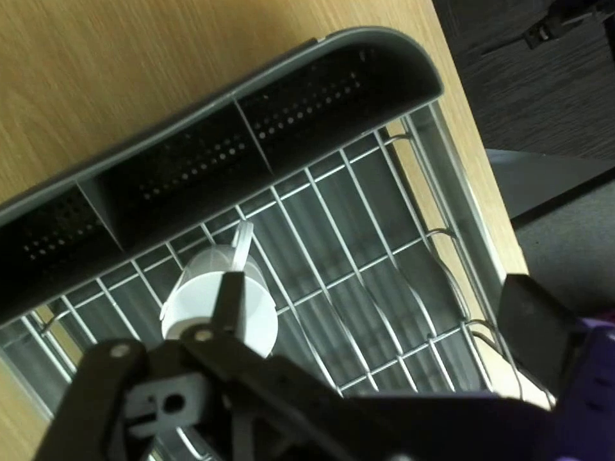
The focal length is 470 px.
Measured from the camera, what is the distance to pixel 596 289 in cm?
76.2

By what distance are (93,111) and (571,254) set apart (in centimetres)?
69.6

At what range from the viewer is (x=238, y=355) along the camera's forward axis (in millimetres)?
104

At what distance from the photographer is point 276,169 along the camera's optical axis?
0.28m

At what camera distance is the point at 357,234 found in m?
0.40

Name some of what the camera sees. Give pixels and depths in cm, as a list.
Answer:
- cup (262, 314): 29.3 cm

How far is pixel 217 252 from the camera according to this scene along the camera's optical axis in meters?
0.34

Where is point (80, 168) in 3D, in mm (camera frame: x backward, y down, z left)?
(-248, -33, 122)

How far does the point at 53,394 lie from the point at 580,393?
345 mm

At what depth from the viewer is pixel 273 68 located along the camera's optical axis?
0.24m

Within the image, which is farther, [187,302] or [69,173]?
[187,302]

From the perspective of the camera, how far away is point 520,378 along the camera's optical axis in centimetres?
41.7

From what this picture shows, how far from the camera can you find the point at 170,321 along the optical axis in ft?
0.90

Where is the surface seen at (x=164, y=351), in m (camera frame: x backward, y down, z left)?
(-0.115, 0.030, 0.035)

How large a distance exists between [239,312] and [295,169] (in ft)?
0.46

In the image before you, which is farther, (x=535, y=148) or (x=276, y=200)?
(x=535, y=148)

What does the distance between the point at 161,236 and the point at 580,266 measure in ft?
2.29

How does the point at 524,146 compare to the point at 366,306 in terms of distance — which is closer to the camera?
the point at 366,306
